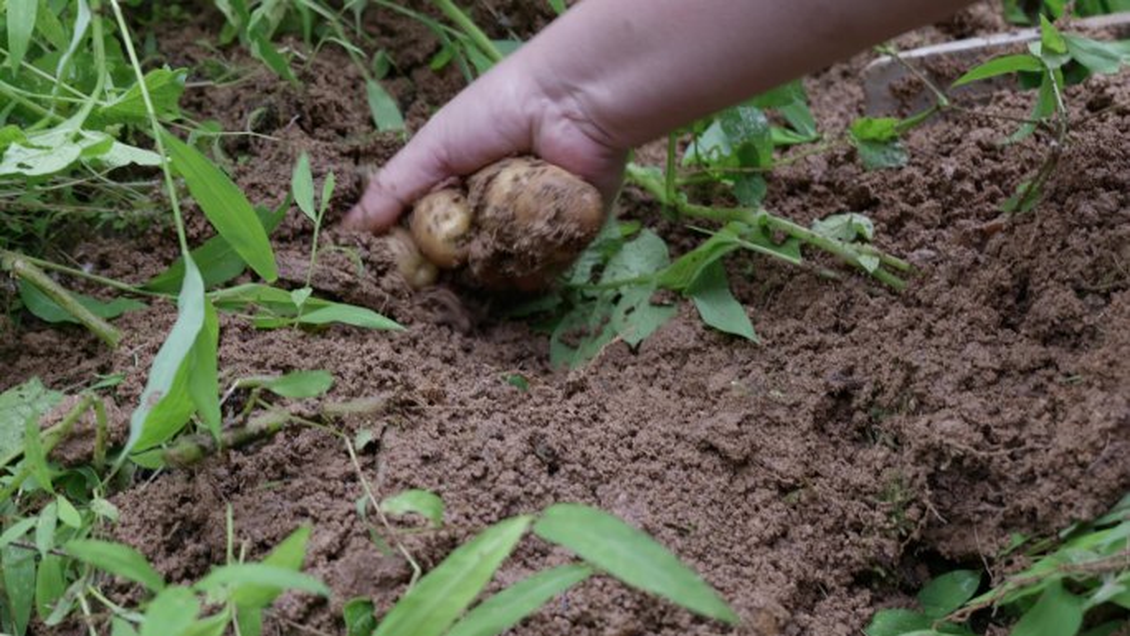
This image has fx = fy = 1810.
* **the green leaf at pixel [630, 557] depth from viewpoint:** 62.0 centimeters
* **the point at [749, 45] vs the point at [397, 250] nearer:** The point at [749, 45]
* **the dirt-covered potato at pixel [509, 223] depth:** 85.2 centimeters
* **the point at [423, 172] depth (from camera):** 90.0 centimeters
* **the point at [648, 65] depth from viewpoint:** 79.5 centimeters
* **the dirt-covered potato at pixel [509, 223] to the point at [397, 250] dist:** 6.7 centimeters
